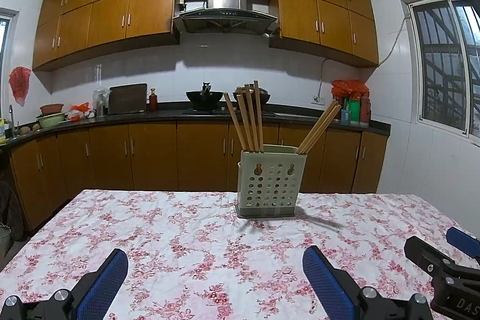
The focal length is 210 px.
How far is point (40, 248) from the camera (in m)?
0.290
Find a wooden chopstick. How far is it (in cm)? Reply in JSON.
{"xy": [253, 120], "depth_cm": 34.3}
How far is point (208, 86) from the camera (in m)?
1.487
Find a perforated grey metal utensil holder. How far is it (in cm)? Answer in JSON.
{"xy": [270, 175], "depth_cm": 40.8}
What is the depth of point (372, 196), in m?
0.558
